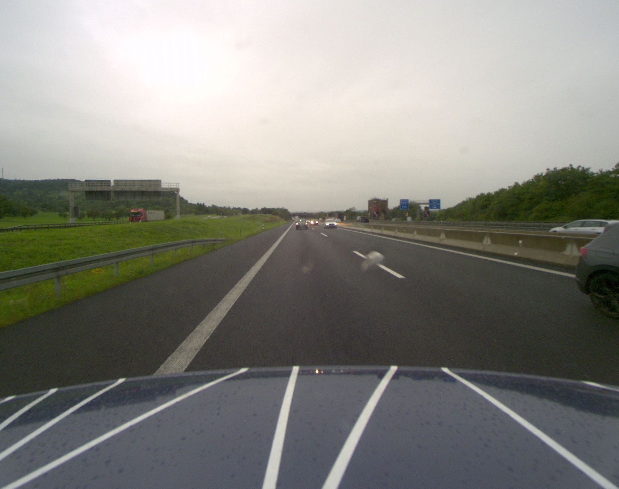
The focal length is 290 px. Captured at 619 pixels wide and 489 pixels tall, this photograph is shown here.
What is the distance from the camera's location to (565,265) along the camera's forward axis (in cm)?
492

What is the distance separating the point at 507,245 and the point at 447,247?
12.1 feet

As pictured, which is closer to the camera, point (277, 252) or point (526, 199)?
point (277, 252)

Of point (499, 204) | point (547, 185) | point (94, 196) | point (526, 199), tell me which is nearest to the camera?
point (94, 196)

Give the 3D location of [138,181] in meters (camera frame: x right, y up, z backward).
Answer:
(-33.70, 12.28, -54.22)

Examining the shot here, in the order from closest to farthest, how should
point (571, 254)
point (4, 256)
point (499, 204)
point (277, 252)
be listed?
point (571, 254) < point (4, 256) < point (277, 252) < point (499, 204)

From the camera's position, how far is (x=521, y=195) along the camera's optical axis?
7565 centimetres

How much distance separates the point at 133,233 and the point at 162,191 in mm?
41210

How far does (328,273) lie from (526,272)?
184 inches

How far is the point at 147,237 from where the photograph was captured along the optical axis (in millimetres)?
18476

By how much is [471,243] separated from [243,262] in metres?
9.73

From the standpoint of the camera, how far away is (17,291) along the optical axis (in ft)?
16.4

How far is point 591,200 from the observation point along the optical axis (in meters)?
51.6

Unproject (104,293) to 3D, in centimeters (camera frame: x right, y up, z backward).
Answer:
(-495, -117, -684)

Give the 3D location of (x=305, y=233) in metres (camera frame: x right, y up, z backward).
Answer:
(-0.62, 1.29, -31.40)

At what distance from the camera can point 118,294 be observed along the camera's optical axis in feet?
22.7

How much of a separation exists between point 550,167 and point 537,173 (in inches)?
327

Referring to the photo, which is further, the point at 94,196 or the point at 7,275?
the point at 94,196

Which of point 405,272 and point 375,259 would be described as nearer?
point 405,272

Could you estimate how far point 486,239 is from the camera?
11.9 metres

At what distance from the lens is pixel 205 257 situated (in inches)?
540

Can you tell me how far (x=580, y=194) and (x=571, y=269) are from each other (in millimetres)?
69731

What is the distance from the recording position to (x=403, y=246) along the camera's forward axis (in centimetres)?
1609
